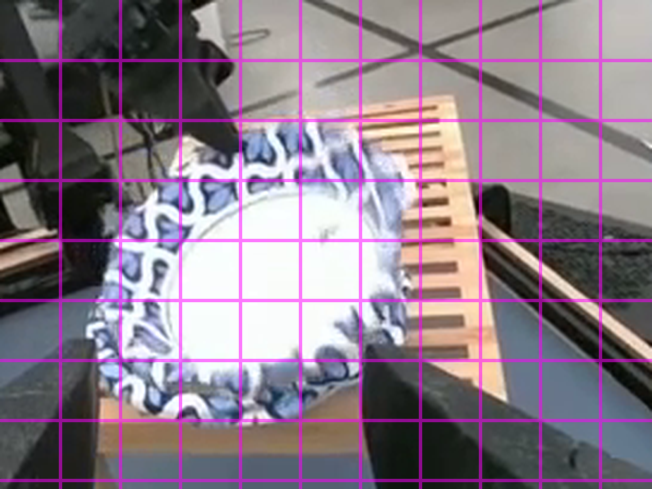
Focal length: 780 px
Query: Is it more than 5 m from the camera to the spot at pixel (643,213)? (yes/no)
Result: no
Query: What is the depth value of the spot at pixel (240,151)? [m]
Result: 0.460
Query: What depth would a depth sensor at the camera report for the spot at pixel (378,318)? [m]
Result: 0.384
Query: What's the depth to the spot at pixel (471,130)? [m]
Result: 3.378
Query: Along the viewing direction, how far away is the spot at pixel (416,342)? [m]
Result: 0.480
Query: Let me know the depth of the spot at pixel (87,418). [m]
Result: 0.091
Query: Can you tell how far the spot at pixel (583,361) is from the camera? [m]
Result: 0.695
